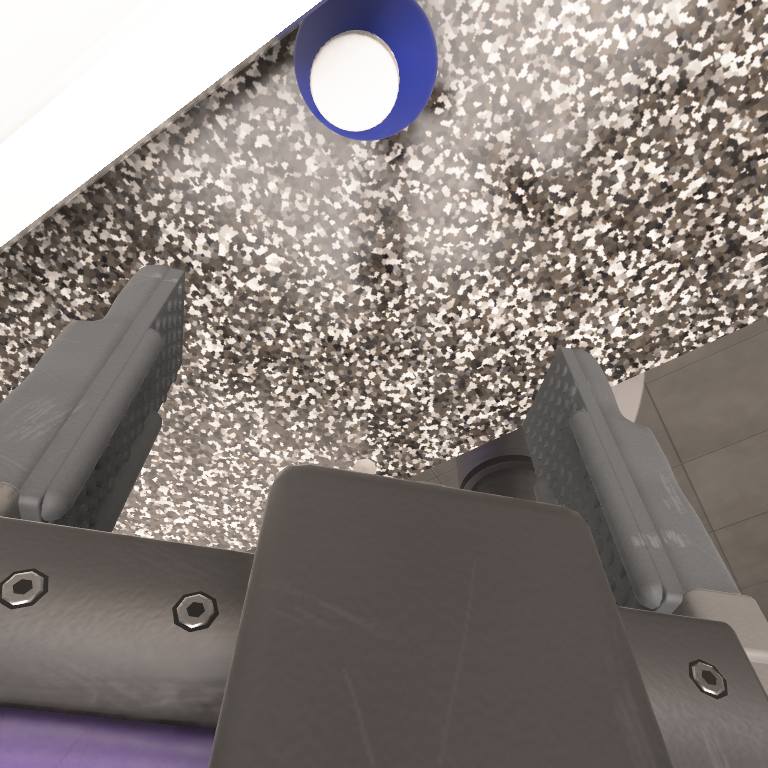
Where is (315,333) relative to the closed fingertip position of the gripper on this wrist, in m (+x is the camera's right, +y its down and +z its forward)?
(-0.050, -0.032, 0.313)

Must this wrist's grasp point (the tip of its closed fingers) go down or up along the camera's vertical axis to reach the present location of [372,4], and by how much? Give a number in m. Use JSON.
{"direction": "up", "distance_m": 0.148}

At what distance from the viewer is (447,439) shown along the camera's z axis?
524 mm

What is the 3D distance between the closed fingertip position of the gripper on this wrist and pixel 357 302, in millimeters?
303

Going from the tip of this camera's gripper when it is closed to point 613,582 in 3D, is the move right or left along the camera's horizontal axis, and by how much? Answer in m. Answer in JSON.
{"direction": "right", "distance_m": 0.046}

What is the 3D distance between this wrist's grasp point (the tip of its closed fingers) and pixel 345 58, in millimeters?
118

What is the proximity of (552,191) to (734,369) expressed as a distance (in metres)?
1.309

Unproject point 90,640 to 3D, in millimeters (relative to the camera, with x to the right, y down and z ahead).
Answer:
(-29, 26, 60)

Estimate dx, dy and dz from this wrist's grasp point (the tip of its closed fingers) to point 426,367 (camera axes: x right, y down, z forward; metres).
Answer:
(0.038, -0.005, 0.327)

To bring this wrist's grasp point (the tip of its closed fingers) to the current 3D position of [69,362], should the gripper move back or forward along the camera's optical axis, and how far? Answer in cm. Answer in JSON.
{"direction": "back", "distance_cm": 5.1}

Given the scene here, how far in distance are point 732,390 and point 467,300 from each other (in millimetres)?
1337

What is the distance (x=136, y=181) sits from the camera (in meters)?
0.411

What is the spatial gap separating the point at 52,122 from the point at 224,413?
13.76 inches

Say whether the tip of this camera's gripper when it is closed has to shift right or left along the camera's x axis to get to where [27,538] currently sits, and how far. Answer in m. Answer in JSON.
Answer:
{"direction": "left", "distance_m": 0.036}

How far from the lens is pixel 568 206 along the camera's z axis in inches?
16.26

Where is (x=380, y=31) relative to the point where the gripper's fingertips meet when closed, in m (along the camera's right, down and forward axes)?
(0.003, -0.131, 0.079)

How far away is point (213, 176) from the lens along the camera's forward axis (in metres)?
0.408

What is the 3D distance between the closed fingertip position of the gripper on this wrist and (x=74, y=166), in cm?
11.7

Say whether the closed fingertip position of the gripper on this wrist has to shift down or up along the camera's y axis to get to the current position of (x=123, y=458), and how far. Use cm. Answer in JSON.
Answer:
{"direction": "down", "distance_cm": 2.3}

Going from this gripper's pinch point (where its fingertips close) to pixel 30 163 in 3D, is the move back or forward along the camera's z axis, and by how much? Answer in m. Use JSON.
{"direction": "forward", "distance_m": 0.032}
